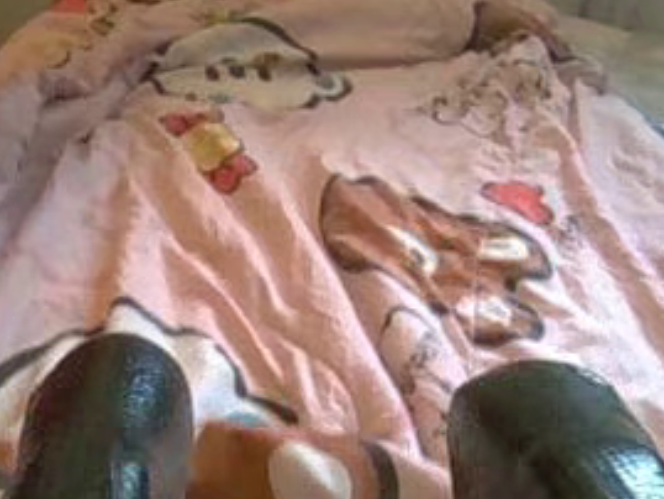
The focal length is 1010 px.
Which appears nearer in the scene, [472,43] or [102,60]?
[102,60]

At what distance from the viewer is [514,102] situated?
1.06 m

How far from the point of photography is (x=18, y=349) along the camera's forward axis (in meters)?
0.57

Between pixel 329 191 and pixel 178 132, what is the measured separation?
0.14 metres

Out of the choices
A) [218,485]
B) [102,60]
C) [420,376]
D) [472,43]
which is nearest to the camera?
[218,485]

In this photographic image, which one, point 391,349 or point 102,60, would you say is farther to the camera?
point 102,60

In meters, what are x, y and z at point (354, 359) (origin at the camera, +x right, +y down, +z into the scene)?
(0.012, 0.068, 0.609)

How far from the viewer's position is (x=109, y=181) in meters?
0.76

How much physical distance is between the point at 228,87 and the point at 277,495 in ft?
1.98

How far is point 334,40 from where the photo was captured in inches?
42.80

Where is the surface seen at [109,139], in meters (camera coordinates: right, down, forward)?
(-0.183, -0.089, 0.808)

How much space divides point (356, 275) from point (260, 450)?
270mm

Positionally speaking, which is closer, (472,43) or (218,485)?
(218,485)

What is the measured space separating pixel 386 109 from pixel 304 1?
0.606ft

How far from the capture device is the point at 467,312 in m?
0.72

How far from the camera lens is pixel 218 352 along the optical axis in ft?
2.00

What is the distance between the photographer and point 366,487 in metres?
0.45

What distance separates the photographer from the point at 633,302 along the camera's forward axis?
2.558ft

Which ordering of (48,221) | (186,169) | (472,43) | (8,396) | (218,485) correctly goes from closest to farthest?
(218,485) → (8,396) → (48,221) → (186,169) → (472,43)

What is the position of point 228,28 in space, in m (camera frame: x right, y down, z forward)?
(-0.108, -0.222, 1.023)

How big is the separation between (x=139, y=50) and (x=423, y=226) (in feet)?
1.10

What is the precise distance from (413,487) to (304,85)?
628 millimetres

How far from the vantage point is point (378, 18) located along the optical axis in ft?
3.69
